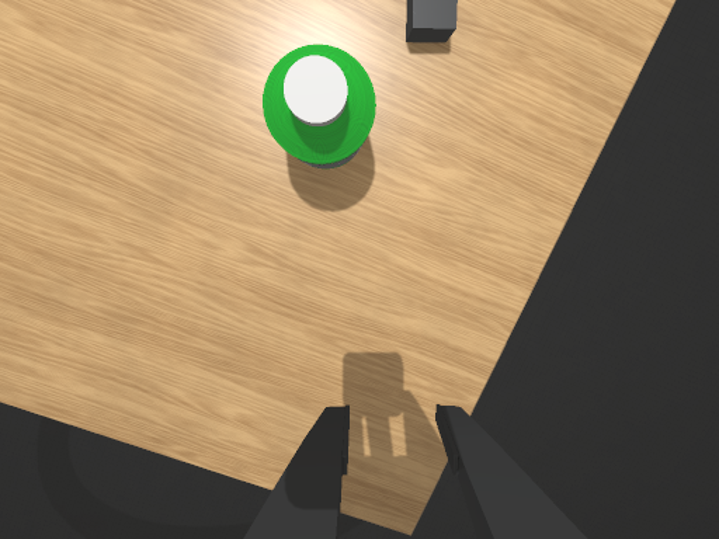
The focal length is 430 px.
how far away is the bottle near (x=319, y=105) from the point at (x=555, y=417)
Around 150.5 centimeters
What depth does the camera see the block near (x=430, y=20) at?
Around 29.6 centimeters
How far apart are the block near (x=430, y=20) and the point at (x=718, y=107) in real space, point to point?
Around 141.6 centimeters
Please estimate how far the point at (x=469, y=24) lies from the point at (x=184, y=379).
Around 36.6 centimeters
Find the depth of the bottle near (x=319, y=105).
Around 20.5 centimeters
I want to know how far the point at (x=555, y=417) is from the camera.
Around 142.9 centimeters
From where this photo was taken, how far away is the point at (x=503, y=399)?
Around 140.8 centimeters
